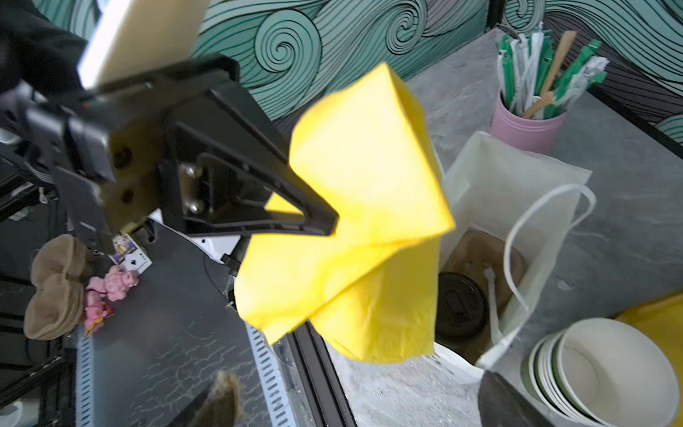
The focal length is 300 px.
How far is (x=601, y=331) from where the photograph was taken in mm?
280

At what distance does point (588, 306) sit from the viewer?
1.490ft

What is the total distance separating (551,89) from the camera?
0.47m

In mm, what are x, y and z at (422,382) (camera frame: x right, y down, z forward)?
(131, 252, 461)

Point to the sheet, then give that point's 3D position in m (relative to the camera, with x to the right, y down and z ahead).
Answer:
(359, 217), at (0.008, 0.002, 0.131)

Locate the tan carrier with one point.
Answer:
(475, 255)

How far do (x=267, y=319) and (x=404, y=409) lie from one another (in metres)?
0.39

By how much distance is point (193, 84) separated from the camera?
137 mm

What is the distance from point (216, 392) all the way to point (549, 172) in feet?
1.15

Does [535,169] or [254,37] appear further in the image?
[254,37]

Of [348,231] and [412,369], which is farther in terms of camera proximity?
[412,369]

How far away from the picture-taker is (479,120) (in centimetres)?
65.4

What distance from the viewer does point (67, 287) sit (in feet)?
2.12

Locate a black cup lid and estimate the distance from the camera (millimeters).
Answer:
[462,303], 379 millimeters

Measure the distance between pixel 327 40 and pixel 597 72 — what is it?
490 mm

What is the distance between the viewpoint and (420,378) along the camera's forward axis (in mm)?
465

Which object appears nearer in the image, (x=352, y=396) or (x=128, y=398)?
(x=352, y=396)

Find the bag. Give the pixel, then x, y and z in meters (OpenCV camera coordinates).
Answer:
(515, 175), at (0.205, -0.041, 0.343)

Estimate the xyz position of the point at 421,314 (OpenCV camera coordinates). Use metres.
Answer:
(0.056, 0.066, 0.203)

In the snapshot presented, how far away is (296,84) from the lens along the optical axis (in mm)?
696

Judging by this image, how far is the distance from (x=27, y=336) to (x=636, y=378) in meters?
1.01
